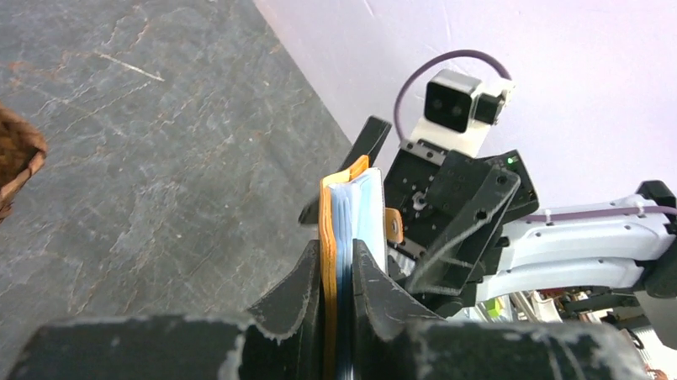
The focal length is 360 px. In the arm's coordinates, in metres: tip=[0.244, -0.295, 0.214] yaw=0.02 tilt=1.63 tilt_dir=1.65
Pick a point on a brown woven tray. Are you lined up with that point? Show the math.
Brown woven tray: pixel (13, 147)
Going straight down, the gripper lands at: (117, 370)
Gap right in the picture ≈ -0.119 m
Gap up in the picture ≈ 0.073 m
Picture right, in the arm's axes = (cos(yaw), sin(yaw)) = (cos(0.02), sin(0.02)) = (1.000, 0.020)
Picture up, in the arm's axes = (-sin(yaw), cos(yaw)) = (-0.020, 1.000)
Move = gap right · picture right + gap up · picture up = -0.119 · (1.000, 0.020) + 0.073 · (-0.020, 1.000) = (-0.120, 0.071) m
Goal = tip + move = (0.244, -0.295) + (-0.120, 0.071) = (0.124, -0.224) m
Distance to move = √((-0.120)² + 0.071²) = 0.139 m
Lined up (within 0.02 m)? 0.139 ≥ 0.02, so no
